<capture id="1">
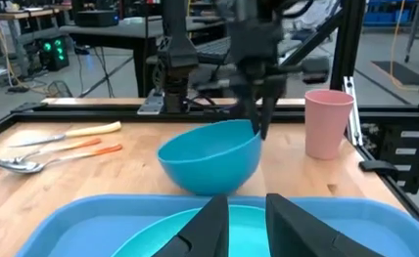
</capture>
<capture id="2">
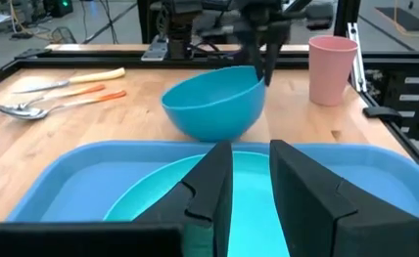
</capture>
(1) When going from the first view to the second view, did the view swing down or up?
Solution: down
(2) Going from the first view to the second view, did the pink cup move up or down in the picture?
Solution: up
